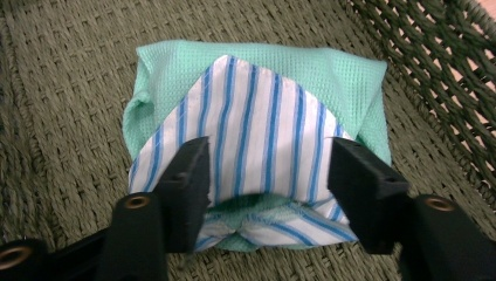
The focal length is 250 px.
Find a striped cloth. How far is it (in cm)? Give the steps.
Position in the image: (269, 127)
Edge pixels: (177, 108), (338, 242)
Span in the image = sqrt((338 - 177)^2 + (242 - 108)^2) = 209 px
Real span: about 11.3 cm
Depth = focal length * real span / span in the image = 250 * 11.3 / 209 = 13.5 cm
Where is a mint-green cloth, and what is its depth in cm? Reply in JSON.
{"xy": [342, 76], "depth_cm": 15.6}
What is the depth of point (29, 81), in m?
0.183
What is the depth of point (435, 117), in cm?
17.7
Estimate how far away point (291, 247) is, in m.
0.137
